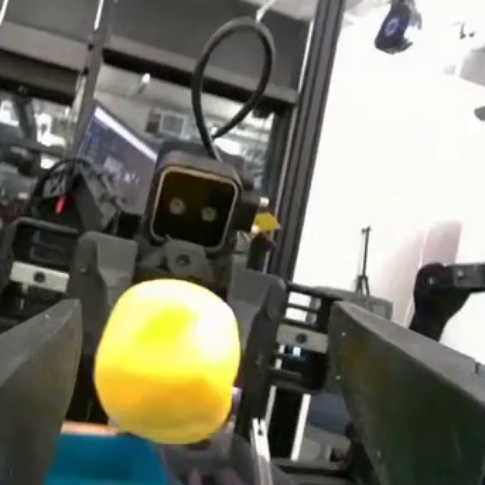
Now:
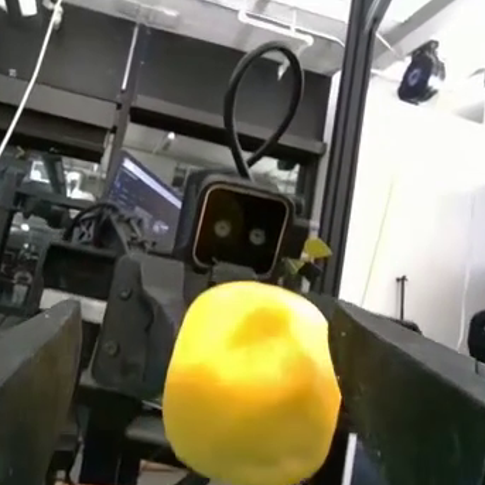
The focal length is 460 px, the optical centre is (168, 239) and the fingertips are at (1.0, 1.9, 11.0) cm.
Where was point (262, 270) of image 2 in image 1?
[213, 244]
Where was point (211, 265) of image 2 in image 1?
[164, 240]
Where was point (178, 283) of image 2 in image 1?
[130, 263]
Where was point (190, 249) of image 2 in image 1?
[148, 224]
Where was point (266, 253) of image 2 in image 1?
[217, 228]
